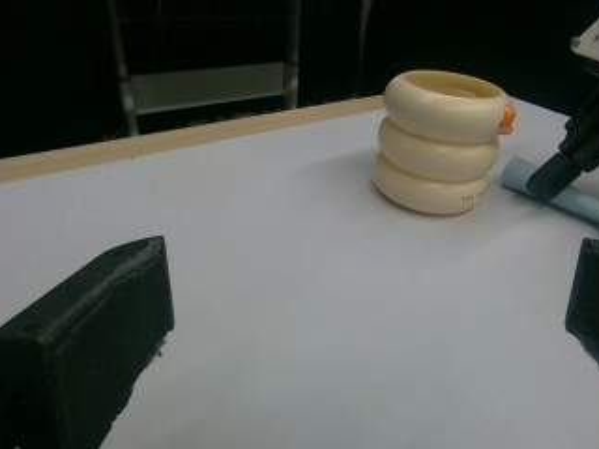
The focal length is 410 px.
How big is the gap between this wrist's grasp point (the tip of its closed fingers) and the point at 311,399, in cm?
11.2

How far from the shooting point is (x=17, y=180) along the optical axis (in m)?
0.349

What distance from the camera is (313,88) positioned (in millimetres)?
2081

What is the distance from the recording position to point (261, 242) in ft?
0.955

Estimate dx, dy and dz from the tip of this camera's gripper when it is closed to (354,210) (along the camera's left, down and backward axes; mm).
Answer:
(-27, -18, -224)

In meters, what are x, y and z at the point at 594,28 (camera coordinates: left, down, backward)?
(-0.216, -0.144, -0.278)

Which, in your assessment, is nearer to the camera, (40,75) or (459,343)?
(459,343)

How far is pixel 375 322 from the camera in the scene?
0.233 m

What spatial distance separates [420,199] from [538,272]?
0.102 m

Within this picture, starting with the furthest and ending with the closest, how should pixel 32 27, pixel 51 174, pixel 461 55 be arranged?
pixel 461 55, pixel 32 27, pixel 51 174

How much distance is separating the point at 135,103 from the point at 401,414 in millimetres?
1636

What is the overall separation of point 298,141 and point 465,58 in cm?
120.0

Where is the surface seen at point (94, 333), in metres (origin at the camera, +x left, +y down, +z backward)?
(0.031, 0.016, -0.063)

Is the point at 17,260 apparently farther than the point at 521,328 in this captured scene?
Yes

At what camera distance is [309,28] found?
1.891 meters

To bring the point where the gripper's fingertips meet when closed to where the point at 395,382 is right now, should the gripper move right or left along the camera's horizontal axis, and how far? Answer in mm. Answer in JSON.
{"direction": "right", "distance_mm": 29}

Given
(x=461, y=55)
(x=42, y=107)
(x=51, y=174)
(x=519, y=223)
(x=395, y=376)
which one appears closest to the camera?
(x=395, y=376)

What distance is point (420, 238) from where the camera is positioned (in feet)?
1.003

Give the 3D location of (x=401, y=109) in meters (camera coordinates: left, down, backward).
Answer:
(-0.077, -0.087, -0.300)

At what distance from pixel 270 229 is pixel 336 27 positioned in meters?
1.918

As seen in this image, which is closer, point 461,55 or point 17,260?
point 17,260

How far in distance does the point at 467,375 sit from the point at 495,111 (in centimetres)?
18.5

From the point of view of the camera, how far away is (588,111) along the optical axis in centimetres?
32.1

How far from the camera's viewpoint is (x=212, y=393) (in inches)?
7.57

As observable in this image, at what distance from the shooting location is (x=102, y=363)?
2.57 inches

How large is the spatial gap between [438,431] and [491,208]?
0.229 m

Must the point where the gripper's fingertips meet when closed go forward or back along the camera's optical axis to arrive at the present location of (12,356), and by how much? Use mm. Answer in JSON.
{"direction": "back", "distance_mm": 56}
